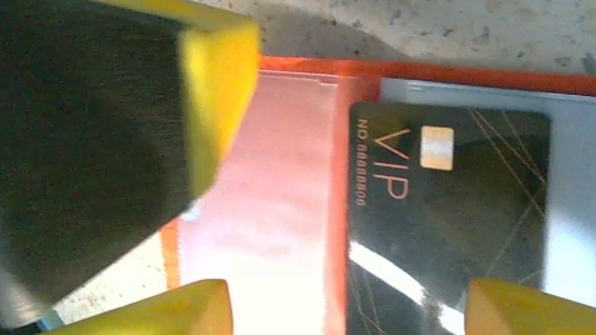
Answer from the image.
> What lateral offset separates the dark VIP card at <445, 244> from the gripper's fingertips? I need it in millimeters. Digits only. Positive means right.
26
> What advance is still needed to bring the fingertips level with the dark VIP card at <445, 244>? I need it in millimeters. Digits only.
33
